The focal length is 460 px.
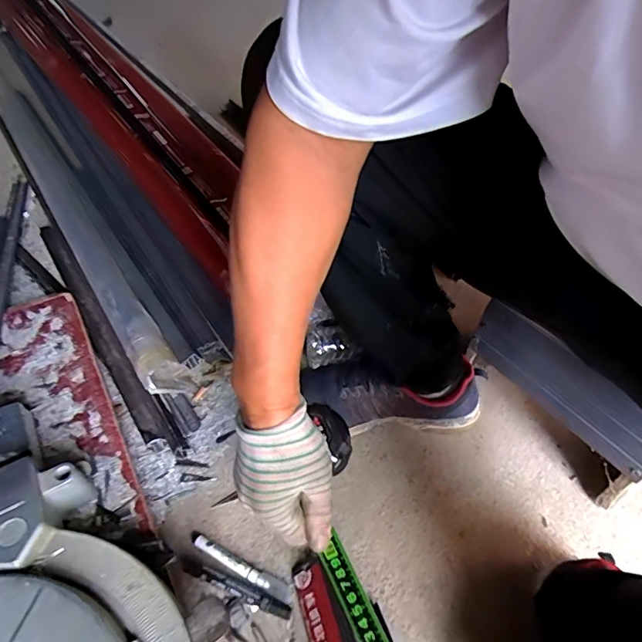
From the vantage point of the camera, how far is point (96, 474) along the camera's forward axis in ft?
1.798

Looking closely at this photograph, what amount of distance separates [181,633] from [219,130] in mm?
1131

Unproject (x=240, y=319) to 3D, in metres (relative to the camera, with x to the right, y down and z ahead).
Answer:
(-0.065, -0.001, 0.374)

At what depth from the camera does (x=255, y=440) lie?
38.6 cm

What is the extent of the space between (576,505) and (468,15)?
58.1 cm

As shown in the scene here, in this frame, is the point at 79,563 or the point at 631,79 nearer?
the point at 631,79

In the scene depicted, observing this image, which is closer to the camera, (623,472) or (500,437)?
(623,472)

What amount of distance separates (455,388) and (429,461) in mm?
110

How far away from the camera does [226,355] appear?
71.7 centimetres

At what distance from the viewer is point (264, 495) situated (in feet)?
1.248

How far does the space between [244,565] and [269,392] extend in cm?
26.5

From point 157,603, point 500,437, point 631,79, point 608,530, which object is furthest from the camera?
point 500,437

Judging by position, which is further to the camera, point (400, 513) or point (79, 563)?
point (400, 513)

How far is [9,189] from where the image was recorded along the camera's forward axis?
1035 millimetres

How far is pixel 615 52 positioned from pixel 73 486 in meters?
0.567

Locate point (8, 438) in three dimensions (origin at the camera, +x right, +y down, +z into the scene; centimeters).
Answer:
(-35.9, 13.5, 53.4)

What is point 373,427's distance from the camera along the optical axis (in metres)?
0.655

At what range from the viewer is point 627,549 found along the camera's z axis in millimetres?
556

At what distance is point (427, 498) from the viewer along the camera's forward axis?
0.587 meters

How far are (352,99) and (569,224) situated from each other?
0.558 feet

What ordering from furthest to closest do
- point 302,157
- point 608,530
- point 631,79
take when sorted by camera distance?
point 608,530 > point 302,157 > point 631,79

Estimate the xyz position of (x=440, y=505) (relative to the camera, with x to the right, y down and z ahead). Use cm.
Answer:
(14.9, 23.2, 58.2)

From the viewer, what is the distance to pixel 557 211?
1.078 ft
